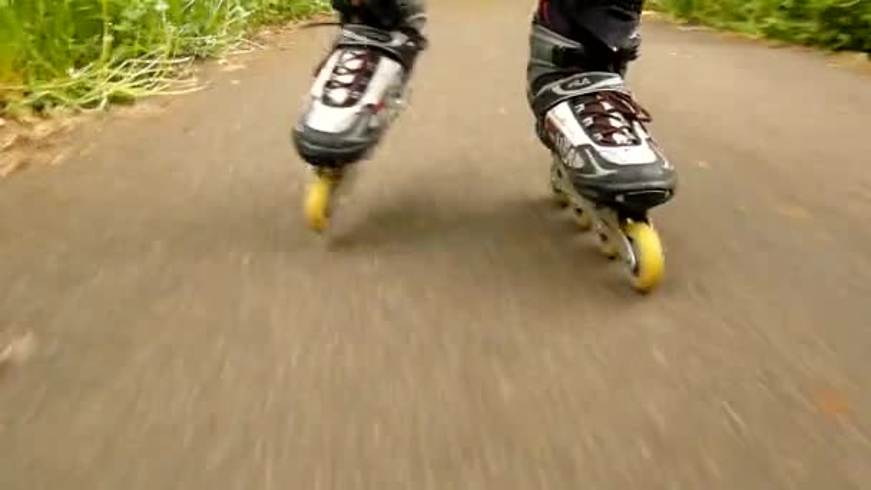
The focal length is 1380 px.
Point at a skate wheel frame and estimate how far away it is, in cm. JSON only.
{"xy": [616, 235], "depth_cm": 141.2}
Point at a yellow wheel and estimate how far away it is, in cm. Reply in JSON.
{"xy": [645, 255], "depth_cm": 135.4}
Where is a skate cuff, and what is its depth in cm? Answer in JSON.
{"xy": [576, 89], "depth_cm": 150.1}
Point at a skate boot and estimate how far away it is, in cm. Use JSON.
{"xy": [600, 151], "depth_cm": 141.3}
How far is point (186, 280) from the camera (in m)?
1.45
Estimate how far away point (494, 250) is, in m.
1.51
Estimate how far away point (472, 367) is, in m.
1.25
